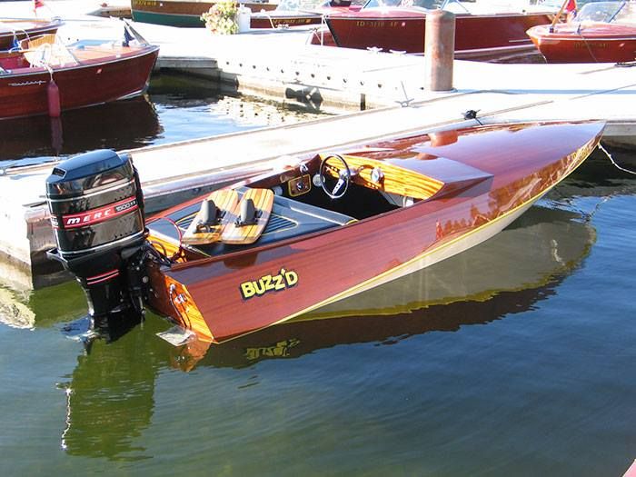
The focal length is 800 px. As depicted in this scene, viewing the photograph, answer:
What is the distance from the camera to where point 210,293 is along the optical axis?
17.8 feet

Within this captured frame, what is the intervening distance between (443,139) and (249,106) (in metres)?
7.54

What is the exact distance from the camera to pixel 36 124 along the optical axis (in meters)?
13.9

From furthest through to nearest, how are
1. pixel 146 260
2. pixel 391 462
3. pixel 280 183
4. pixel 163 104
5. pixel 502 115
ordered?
1. pixel 163 104
2. pixel 502 115
3. pixel 280 183
4. pixel 146 260
5. pixel 391 462

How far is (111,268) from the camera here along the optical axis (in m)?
5.43

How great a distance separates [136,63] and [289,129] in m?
6.02

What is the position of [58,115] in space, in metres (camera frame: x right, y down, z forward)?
(-4.64, -2.19, 14.27)

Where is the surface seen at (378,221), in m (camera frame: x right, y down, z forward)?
(0.48, -0.14, 6.32)

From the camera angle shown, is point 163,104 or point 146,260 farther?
point 163,104

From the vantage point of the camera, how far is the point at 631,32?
1706 centimetres

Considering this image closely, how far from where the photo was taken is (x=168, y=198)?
7.89 metres

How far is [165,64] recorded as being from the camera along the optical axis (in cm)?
1722

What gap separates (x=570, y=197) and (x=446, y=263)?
2784 millimetres

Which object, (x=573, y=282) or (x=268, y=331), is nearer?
(x=268, y=331)

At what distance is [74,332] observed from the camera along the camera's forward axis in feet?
20.3

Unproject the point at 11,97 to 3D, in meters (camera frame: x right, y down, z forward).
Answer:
(-5.23, -2.40, 13.61)

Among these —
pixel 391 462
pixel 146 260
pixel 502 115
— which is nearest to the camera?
pixel 391 462

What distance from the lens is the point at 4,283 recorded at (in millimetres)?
7297

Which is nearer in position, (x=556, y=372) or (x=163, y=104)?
(x=556, y=372)

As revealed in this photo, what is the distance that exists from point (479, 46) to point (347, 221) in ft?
52.8

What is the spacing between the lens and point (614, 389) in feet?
17.7

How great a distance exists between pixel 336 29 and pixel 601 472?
51.2 ft

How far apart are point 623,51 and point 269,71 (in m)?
7.65
